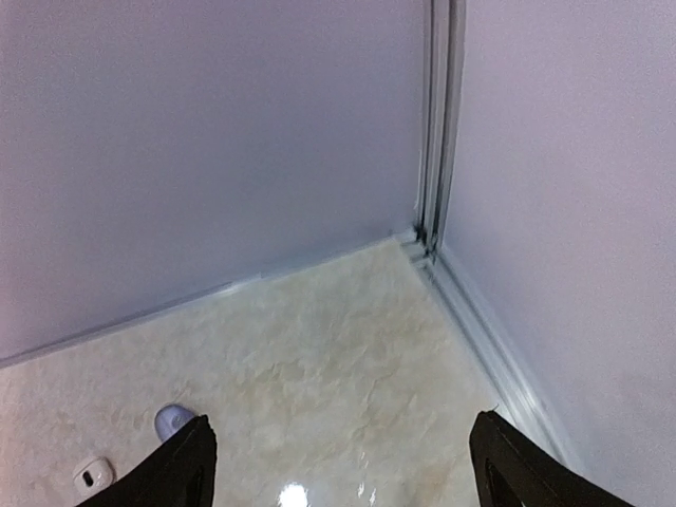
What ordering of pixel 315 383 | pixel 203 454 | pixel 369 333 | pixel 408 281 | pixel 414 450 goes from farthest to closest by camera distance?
pixel 408 281
pixel 369 333
pixel 315 383
pixel 414 450
pixel 203 454

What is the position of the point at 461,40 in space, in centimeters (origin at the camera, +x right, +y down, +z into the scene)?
(12.1, -21.0, 30.2)

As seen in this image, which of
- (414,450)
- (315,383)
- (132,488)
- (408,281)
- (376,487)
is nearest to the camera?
(132,488)

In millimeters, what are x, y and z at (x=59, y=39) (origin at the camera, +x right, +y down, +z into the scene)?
(-232, -176, 198)

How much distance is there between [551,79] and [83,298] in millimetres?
572

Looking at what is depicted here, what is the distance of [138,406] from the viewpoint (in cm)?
35.6

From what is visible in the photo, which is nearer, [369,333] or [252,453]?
[252,453]

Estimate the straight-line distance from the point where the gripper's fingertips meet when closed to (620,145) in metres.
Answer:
0.237

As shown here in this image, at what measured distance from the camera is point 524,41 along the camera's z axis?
0.228 metres

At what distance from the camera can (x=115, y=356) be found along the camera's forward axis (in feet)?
1.309

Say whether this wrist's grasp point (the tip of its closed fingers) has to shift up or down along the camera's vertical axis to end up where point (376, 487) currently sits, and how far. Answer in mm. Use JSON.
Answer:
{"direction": "down", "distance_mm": 170}

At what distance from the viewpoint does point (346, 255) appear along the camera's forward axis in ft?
1.560

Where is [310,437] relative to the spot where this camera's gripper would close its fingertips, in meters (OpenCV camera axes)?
(-0.031, 0.133, 0.235)

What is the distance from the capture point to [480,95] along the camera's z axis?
31.7cm

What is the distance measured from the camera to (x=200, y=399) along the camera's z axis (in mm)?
361

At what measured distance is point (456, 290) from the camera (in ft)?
1.459

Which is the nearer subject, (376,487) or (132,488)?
(132,488)

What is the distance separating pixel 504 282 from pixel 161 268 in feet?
1.355

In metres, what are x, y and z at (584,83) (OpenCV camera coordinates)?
(0.169, -0.116, 0.190)

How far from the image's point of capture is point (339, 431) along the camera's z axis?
13.00 inches

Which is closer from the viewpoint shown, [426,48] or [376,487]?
[376,487]

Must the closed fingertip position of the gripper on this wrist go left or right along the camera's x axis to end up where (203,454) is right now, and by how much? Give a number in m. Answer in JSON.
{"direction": "left", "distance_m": 0.039}

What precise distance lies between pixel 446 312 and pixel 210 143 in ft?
1.070

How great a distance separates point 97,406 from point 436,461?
1.319ft

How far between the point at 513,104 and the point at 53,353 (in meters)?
0.658

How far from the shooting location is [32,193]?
27.9cm

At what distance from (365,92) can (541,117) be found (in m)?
0.177
